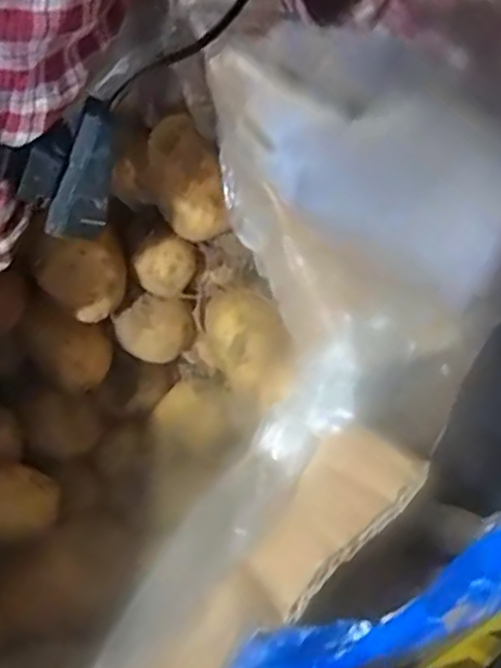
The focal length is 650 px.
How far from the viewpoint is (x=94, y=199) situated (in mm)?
345

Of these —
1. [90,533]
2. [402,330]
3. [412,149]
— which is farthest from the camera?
[90,533]

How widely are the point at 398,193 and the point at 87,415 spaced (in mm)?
435

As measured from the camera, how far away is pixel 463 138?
0.231 m

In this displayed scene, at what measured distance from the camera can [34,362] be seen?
0.590m

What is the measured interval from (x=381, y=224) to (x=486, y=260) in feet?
0.136

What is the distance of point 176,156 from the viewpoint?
1.631 feet

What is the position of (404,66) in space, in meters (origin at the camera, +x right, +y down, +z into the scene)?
(0.060, -0.104, 0.248)

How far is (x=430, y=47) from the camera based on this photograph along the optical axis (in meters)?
0.402

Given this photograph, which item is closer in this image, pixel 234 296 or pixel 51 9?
pixel 51 9

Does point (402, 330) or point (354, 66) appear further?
point (402, 330)

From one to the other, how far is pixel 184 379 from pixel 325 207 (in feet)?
1.265

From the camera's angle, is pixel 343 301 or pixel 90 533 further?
pixel 90 533

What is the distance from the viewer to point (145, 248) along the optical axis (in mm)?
530

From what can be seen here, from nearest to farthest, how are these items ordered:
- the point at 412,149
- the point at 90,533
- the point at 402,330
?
the point at 412,149 → the point at 402,330 → the point at 90,533

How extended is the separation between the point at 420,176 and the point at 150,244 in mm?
328

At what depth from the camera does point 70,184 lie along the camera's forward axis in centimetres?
33.6

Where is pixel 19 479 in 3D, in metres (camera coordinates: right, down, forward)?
(-0.183, 0.116, 0.532)

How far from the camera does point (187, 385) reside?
60.7cm

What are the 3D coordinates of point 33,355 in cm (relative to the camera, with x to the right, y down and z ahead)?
(-19.1, 1.9, 58.9)

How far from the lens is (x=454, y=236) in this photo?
0.236 m

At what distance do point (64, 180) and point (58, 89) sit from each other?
4.9 centimetres

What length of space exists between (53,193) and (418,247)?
195 millimetres
